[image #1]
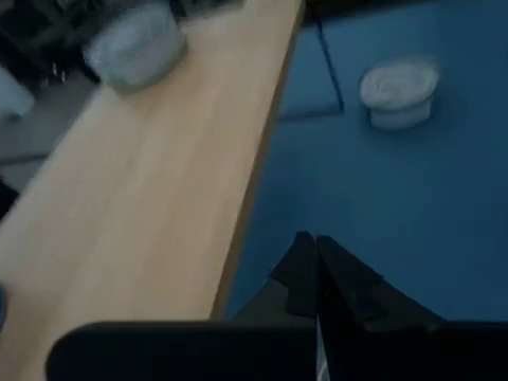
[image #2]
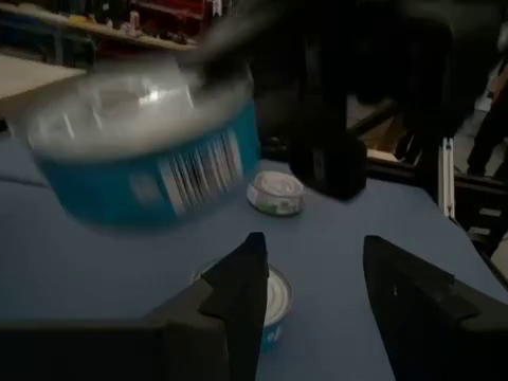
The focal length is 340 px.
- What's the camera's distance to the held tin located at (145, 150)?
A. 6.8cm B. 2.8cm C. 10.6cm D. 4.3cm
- C.
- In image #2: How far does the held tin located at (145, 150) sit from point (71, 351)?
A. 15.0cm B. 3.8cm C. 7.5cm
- C.
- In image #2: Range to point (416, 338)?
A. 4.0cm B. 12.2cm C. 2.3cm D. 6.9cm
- D.
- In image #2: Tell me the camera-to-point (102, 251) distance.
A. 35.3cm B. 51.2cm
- A.
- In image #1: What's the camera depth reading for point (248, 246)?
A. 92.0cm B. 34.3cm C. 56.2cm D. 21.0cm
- B.
